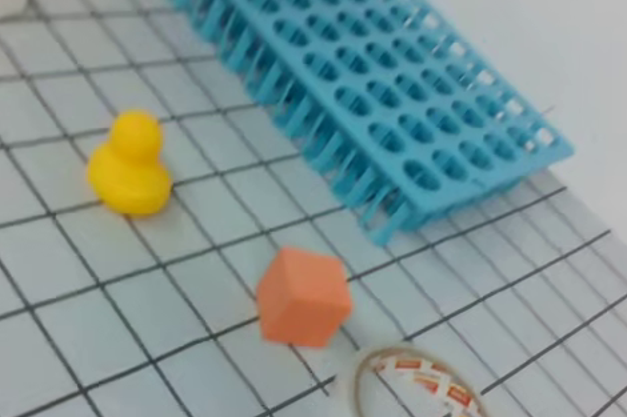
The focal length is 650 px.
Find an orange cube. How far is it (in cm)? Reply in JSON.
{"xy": [302, 291], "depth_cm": 41.3}
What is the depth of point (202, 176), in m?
0.489
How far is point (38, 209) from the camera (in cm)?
41.6
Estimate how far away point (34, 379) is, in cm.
35.6
